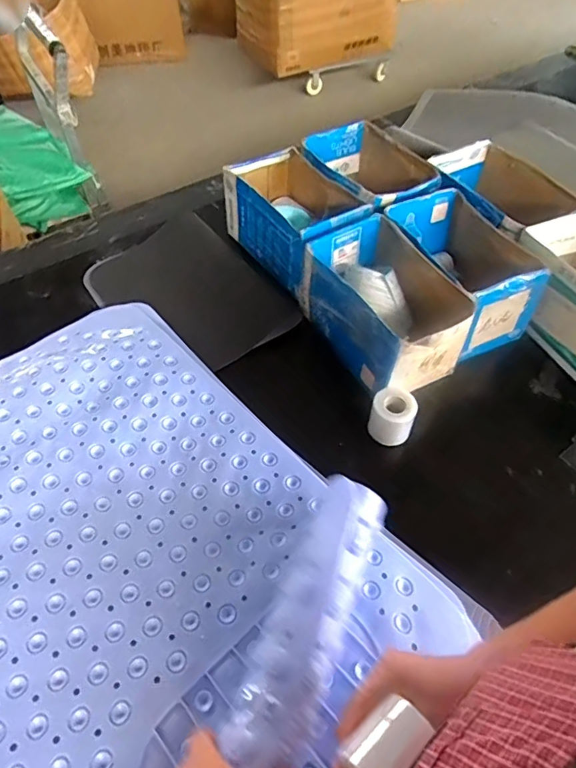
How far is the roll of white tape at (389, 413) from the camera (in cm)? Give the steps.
Edges: (400, 389), (382, 445)
Real span ≈ 9.1 cm
Span in the image = sqrt((400 - 382)^2 + (445 - 389)^2) = 59 px
Focal length ≈ 500 px
Distance = focal length * real span / span in the image = 500 * 9.1 / 59 = 77.1 cm
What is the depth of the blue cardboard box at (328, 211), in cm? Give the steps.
Edges: (222, 171), (374, 210)
Real span ≈ 31.9 cm
Span in the image = sqrt((374 - 222)^2 + (210 - 171)^2) = 157 px
Distance = focal length * real span / span in the image = 500 * 31.9 / 157 = 101.6 cm
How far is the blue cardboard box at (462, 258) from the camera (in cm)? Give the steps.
Edges: (440, 190), (515, 340)
Real span ≈ 30.4 cm
Span in the image = sqrt((515 - 440)^2 + (340 - 190)^2) = 168 px
Distance = focal length * real span / span in the image = 500 * 30.4 / 168 = 90.5 cm
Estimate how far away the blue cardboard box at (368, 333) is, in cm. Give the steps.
Edges: (309, 242), (451, 373)
Real span ≈ 32.8 cm
Span in the image = sqrt((451 - 309)^2 + (373 - 242)^2) = 193 px
Distance = focal length * real span / span in the image = 500 * 32.8 / 193 = 85.0 cm
